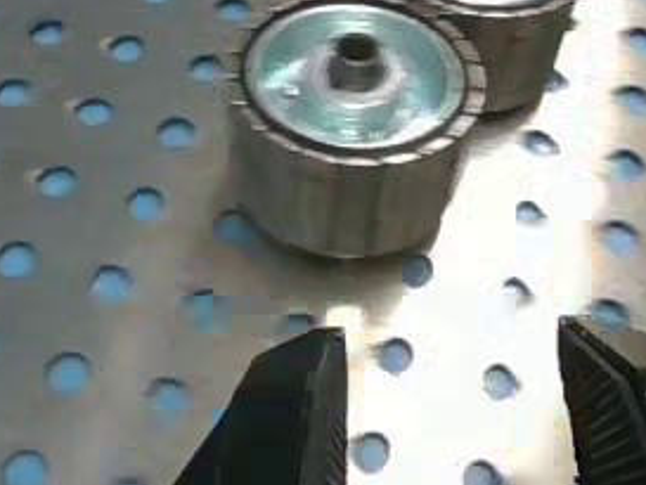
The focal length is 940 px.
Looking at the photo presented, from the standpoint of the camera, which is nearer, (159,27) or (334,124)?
(334,124)

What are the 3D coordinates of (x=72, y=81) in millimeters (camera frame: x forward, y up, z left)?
(164, 28, 44)

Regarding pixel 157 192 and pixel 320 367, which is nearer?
pixel 320 367

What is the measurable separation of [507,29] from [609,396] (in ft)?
0.261

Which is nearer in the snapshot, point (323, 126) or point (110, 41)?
point (323, 126)

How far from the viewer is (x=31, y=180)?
0.152m

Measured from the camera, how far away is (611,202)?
0.150 m

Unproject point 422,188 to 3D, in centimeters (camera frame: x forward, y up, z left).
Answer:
(13.1, 0.8, -1.4)

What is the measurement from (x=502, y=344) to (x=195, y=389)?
45mm

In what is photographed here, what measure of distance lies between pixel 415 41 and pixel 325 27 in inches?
0.53

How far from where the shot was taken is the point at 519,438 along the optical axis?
0.128 metres

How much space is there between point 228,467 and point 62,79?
0.107 m

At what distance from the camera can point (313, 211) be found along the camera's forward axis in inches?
5.26

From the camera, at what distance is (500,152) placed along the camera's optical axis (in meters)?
0.157

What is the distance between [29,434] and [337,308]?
0.152 ft

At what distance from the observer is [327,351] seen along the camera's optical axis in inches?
3.72

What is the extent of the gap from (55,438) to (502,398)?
62mm

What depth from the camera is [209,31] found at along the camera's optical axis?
0.171 meters

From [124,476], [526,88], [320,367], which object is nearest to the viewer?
[320,367]

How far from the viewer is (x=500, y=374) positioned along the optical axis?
0.444 ft

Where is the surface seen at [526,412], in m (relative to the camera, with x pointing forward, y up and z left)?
(0.131, -0.024, -0.029)

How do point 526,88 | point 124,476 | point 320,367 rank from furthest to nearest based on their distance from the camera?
1. point 526,88
2. point 124,476
3. point 320,367

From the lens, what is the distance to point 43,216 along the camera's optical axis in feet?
0.488
